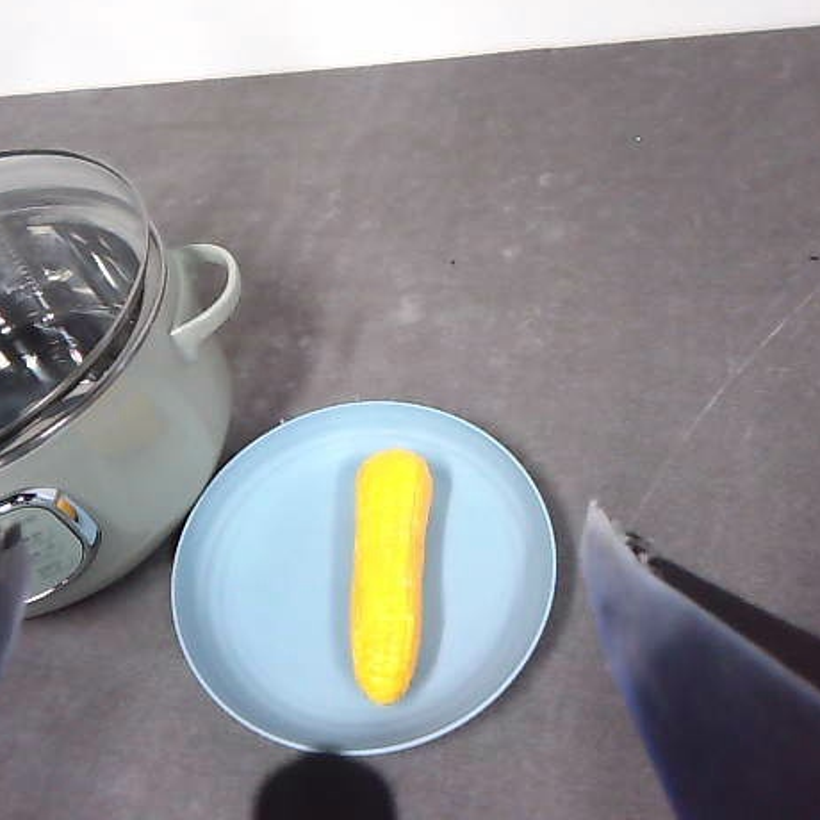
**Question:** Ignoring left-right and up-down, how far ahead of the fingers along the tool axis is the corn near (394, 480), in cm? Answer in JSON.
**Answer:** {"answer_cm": 26.2}

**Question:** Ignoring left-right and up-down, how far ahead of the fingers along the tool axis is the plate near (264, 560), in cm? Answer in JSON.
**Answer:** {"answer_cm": 27.0}

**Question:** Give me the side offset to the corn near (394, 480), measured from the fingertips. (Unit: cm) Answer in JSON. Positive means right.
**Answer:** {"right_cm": 4.4}

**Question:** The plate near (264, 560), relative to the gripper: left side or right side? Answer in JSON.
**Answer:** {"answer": "left"}

